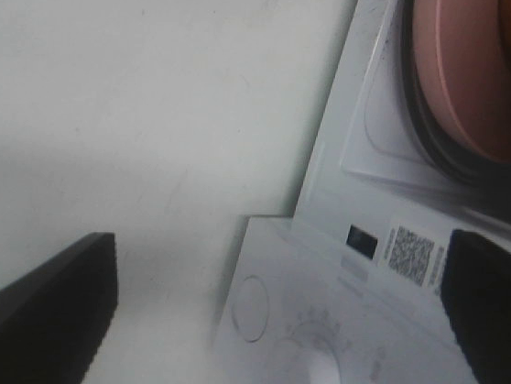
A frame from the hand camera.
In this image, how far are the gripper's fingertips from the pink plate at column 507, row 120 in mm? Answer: 254 mm
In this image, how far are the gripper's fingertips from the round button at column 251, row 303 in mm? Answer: 167 mm
